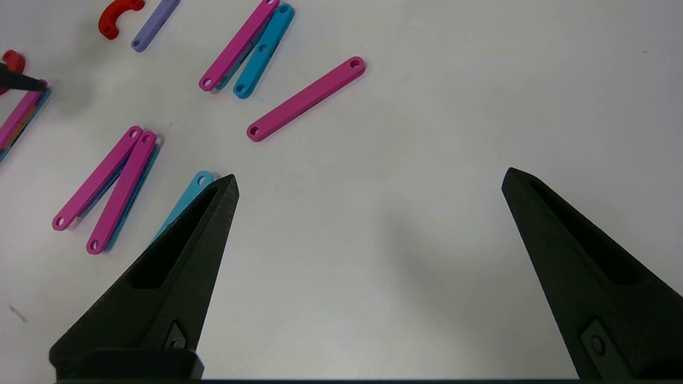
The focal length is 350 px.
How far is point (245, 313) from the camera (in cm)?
27.4
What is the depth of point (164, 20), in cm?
42.3
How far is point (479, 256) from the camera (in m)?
0.245
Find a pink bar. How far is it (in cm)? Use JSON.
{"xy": [340, 76], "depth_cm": 31.9}
